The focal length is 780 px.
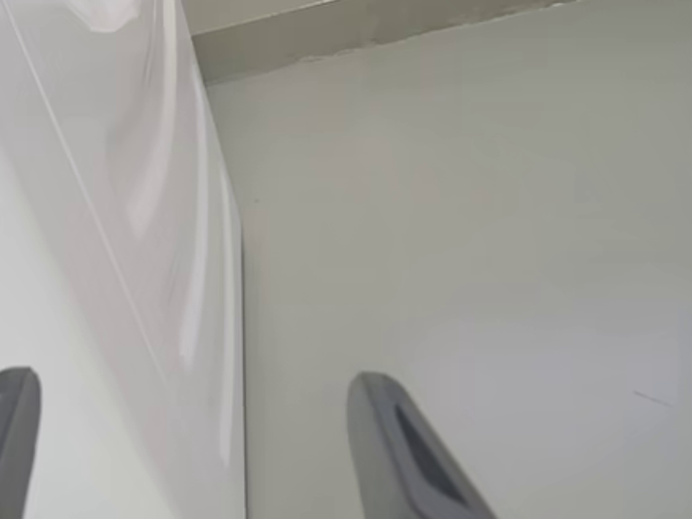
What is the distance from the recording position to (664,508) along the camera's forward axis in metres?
0.49

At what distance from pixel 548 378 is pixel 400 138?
12.95 inches

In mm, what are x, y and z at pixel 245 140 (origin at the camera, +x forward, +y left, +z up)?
(859, 110, 131)

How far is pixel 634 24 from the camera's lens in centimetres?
90.5

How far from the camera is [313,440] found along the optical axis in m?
0.55

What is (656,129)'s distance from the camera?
76.6 cm

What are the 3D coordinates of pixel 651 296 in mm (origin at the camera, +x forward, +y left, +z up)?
(614, -213, -27)

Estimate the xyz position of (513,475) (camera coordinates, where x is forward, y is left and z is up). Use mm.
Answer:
(515, -101, -134)

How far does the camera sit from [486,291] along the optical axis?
64.0cm

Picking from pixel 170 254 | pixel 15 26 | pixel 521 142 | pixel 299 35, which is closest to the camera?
pixel 15 26

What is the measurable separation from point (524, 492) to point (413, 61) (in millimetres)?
558

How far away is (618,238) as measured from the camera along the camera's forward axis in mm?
664

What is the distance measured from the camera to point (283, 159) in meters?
0.82

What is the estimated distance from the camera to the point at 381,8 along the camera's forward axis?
0.92 m

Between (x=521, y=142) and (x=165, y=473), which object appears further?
(x=521, y=142)

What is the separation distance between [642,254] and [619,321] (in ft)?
0.25

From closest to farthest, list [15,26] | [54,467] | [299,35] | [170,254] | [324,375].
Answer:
1. [15,26]
2. [54,467]
3. [170,254]
4. [324,375]
5. [299,35]

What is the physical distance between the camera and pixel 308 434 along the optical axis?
0.55m

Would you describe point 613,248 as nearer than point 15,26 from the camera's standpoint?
No

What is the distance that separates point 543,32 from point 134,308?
2.370 ft

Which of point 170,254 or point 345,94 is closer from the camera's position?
point 170,254

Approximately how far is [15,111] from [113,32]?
0.16m

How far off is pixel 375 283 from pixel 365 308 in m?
0.03
